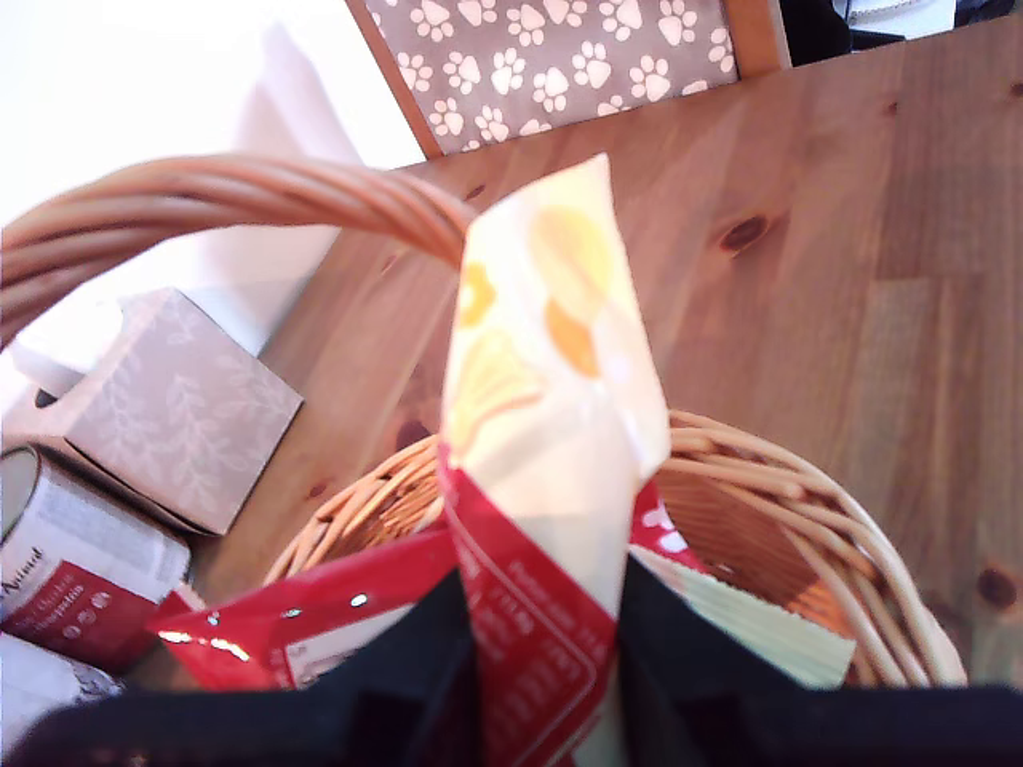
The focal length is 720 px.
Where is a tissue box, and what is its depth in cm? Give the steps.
Location: (178, 409)
Edges: (93, 369), (265, 469)
Apparent span = √((265 − 93)² + (469 − 369)²) = 199 px
Actual span ≈ 12.5 cm
Depth = focal length × actual span ÷ apparent span = 720 × 12.5 ÷ 199 = 45.2 cm
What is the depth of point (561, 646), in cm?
9.1
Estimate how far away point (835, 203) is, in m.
0.395
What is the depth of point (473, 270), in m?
0.103
